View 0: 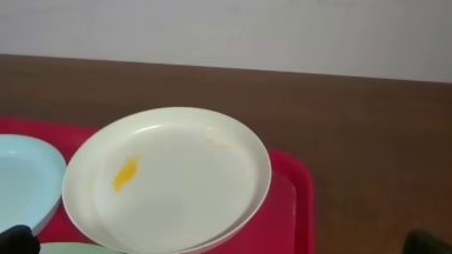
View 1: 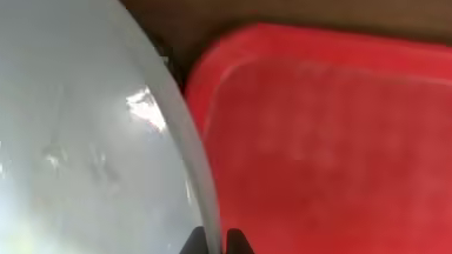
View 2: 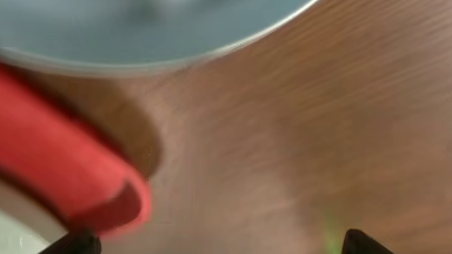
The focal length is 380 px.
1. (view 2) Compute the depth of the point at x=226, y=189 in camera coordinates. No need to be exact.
The estimated depth of the point at x=226, y=189 from the camera is 8 inches.
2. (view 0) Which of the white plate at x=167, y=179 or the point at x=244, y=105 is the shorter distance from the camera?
Between the white plate at x=167, y=179 and the point at x=244, y=105, the one closer to the camera is the white plate at x=167, y=179.
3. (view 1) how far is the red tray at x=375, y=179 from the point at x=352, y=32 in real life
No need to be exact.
The direct distance between the point at x=352, y=32 and the red tray at x=375, y=179 works out to 4 inches.
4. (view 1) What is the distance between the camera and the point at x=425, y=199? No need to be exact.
From the lens, the point at x=425, y=199 is about 8 inches away.
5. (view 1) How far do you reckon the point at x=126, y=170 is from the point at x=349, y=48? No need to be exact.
Going straight from the point at x=126, y=170 to the point at x=349, y=48 covers 6 inches.
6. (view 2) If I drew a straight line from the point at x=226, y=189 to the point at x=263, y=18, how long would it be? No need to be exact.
The distance separating the point at x=226, y=189 and the point at x=263, y=18 is roughly 5 inches.
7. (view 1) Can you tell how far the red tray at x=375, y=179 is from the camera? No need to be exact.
The red tray at x=375, y=179 appears at a camera distance of 9 inches.
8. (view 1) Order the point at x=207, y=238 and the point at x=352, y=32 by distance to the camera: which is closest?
Of the point at x=207, y=238 and the point at x=352, y=32, the one in front from the camera's view is the point at x=207, y=238.
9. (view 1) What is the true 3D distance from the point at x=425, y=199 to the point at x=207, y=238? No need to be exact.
Measured in 3D, the distance from the point at x=425, y=199 to the point at x=207, y=238 is 7 inches.
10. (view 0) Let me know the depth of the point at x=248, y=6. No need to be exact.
The range from the camera to the point at x=248, y=6 is 23 inches.
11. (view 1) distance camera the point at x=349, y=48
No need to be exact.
The z-distance from the camera to the point at x=349, y=48 is 9 inches.
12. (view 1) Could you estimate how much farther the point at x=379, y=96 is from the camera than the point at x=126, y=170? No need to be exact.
The difference in camera distance, the point at x=379, y=96 minus the point at x=126, y=170, is 5 inches.
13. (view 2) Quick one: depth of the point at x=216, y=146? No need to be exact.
As far as I can tell, the point at x=216, y=146 is 7 inches from the camera.
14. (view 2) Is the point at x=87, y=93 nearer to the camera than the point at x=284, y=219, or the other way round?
Weighing the point at x=284, y=219 against the point at x=87, y=93 for camera distance, the nearer is the point at x=87, y=93.
